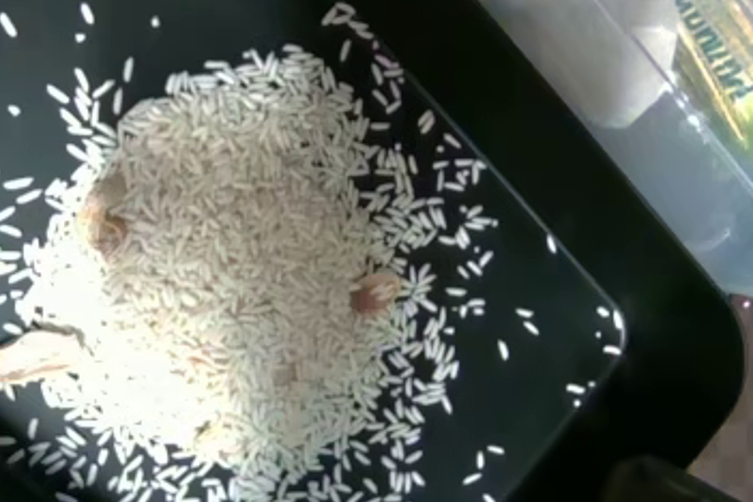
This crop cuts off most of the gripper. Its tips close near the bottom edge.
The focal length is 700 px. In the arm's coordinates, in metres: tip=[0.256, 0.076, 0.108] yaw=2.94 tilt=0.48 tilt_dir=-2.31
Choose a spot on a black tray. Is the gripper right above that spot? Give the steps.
Black tray: pixel (670, 357)
Spot straight below the gripper: (184, 346)
Error right in the image ≈ 0.160 m
Error up in the image ≈ -0.006 m
Image right, in the arm's axes = (cos(yaw), sin(yaw)) = (cos(2.94), sin(2.94)) = (-0.980, 0.200)
Image up, in the arm's axes = (-sin(yaw), cos(yaw)) = (-0.200, -0.980)
Move = error right × image right + error up × image up = 0.160 × (-0.980, 0.200) + (-0.006) × (-0.200, -0.980) = (-0.156, 0.038) m
Target = tip + move = (0.256, 0.076) + (-0.156, 0.038) = (0.100, 0.114) m
Distance to move = √((-0.156)² + 0.038²) = 0.161 m
Lined up (within 0.02 m)? 0.161 ≥ 0.02, so no
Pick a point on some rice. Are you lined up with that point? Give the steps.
Rice: pixel (239, 271)
Spot straight below the gripper: (184, 346)
Error right in the image ≈ 0.016 m
Error up in the image ≈ 0.023 m
Image right, in the arm's axes = (cos(yaw), sin(yaw)) = (cos(2.94), sin(2.94)) = (-0.980, 0.200)
Image up, in the arm's axes = (-sin(yaw), cos(yaw)) = (-0.200, -0.980)
Move = error right × image right + error up × image up = 0.016 × (-0.980, 0.200) + 0.023 × (-0.200, -0.980) = (-0.020, -0.019) m
Target = tip + move = (0.256, 0.076) + (-0.020, -0.019) = (0.236, 0.057) m
Distance to move = √((-0.020)² + (-0.019)²) = 0.028 m
Lined up (within 0.02 m)? 0.028 ≥ 0.02, so no
